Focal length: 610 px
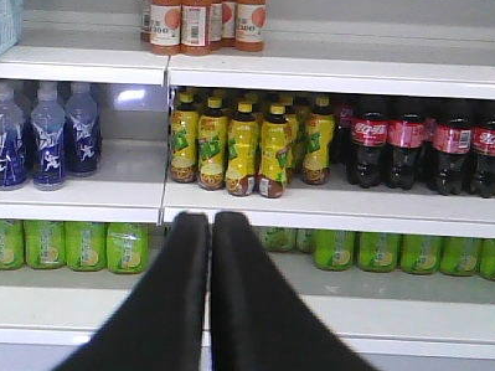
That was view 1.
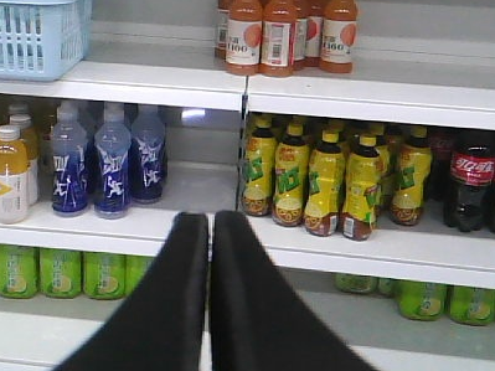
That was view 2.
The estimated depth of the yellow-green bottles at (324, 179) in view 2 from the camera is 1.15 m.
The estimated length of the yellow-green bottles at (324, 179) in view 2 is 0.21 m.
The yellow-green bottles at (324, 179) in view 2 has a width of 0.06 m.
